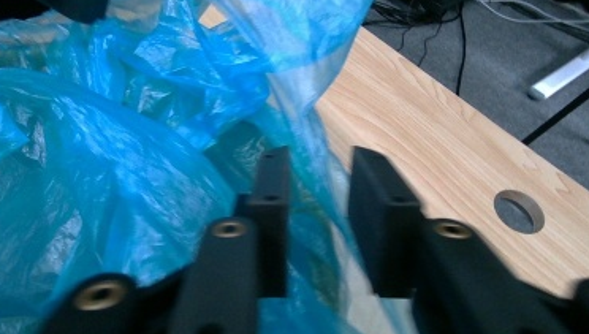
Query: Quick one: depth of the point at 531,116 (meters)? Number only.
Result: 1.285
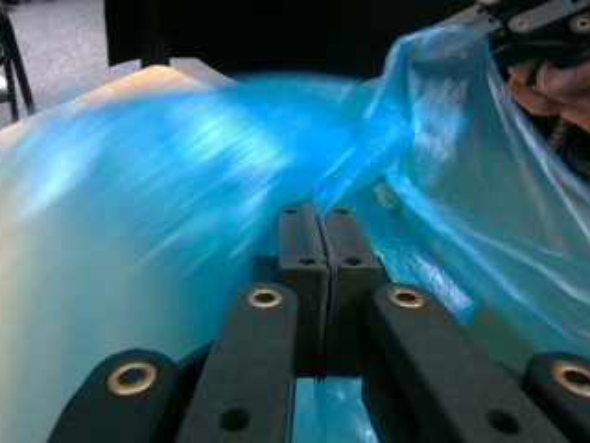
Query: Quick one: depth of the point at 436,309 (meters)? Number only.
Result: 0.069
